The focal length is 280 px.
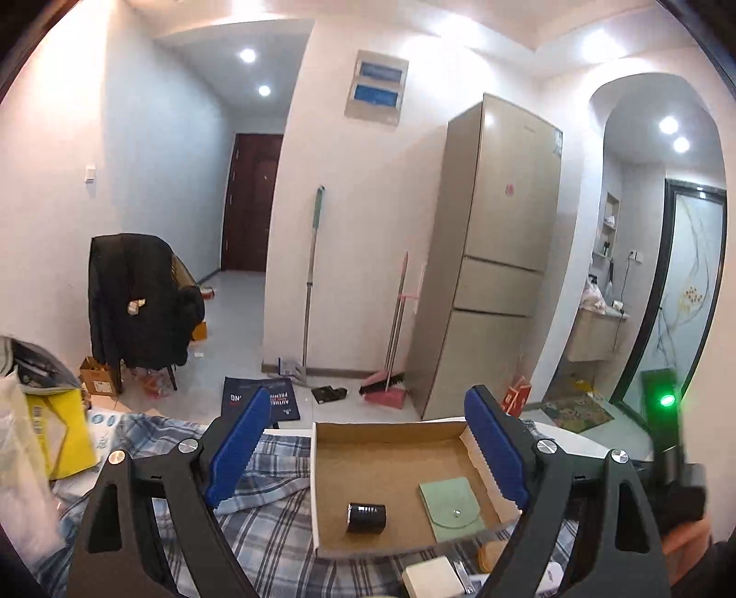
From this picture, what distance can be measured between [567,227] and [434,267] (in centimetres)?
90.9

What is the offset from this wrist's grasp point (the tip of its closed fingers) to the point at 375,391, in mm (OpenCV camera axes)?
(45, 456, 1543)

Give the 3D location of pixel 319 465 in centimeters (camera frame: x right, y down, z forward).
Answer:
(-6.3, 20.3, 32.9)

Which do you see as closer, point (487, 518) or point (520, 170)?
point (487, 518)

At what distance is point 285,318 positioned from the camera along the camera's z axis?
1.68 m

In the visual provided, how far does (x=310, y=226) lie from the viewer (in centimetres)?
152.7

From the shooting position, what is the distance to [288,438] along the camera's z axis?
1.222ft

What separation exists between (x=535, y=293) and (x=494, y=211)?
0.51 meters

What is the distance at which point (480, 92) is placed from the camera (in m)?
1.35

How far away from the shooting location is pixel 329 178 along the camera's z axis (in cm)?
145.8

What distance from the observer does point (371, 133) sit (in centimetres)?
139.9

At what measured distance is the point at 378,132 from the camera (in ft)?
4.59

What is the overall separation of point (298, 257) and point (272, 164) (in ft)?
9.42

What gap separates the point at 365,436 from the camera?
37.3 centimetres

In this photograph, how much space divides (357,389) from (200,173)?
118.42 inches

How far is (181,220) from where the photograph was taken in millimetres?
2450

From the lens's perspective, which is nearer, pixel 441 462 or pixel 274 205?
pixel 441 462

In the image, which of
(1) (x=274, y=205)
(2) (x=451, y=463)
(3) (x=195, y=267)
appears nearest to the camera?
(2) (x=451, y=463)

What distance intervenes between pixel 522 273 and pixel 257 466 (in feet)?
4.56

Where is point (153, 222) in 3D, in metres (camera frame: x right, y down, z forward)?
(-1.920, -0.787, 1.912)

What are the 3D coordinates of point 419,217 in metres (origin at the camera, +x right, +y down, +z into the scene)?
(0.306, -0.550, 1.597)

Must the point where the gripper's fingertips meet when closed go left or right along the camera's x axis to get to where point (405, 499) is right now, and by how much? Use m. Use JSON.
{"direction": "right", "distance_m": 0.048}

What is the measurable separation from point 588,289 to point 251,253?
4132mm

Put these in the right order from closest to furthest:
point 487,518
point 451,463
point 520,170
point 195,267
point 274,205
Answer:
point 487,518 < point 451,463 < point 520,170 < point 274,205 < point 195,267

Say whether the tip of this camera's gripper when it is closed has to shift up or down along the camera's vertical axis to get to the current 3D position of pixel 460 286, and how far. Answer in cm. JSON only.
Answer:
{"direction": "up", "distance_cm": 14.4}

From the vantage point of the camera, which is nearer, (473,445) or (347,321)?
(473,445)

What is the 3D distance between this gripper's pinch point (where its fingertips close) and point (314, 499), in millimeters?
202
